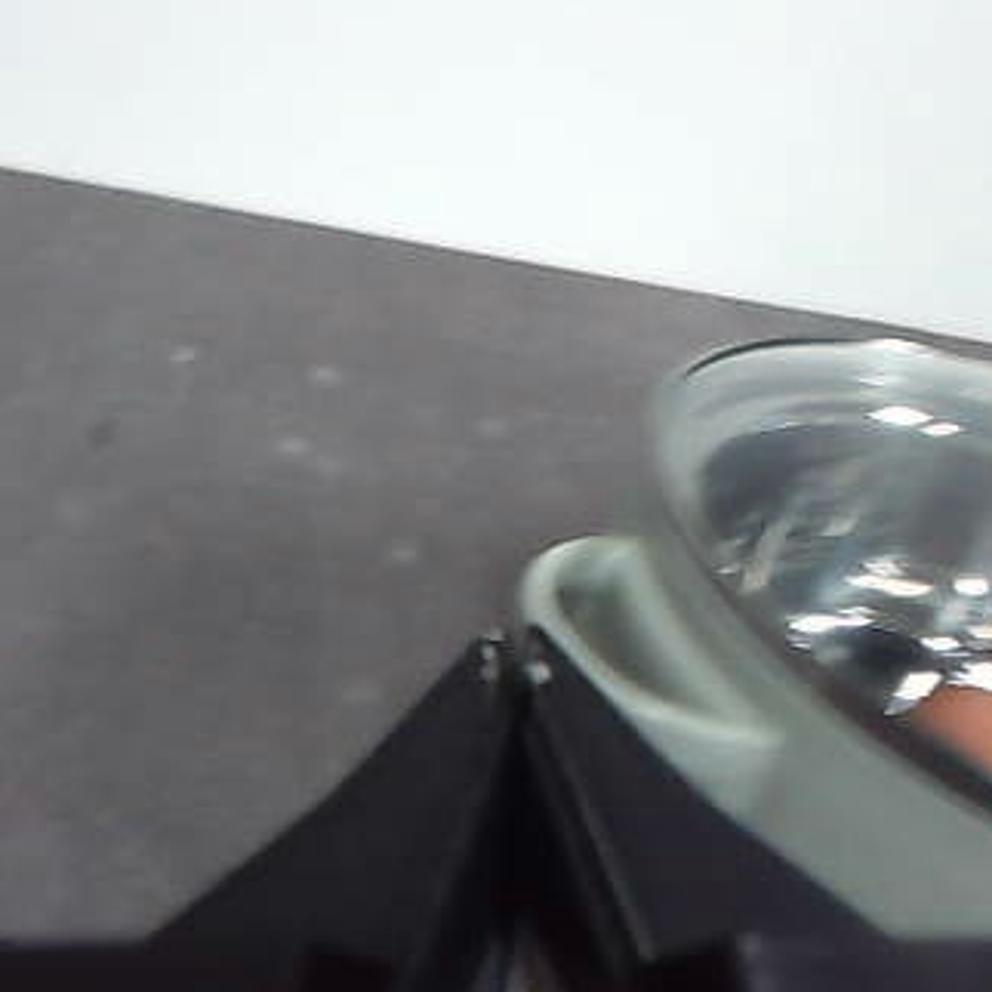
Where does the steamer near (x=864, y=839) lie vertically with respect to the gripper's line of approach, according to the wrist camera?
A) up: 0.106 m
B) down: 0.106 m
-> B
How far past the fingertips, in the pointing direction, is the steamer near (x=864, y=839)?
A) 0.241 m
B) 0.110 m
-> B
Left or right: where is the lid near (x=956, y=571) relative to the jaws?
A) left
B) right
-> B
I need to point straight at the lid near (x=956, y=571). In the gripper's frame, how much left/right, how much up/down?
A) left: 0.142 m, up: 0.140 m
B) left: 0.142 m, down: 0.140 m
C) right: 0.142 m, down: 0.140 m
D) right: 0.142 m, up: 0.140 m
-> C
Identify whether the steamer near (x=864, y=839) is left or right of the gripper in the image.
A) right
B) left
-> A
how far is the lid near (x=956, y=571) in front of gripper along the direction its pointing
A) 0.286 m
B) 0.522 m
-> A
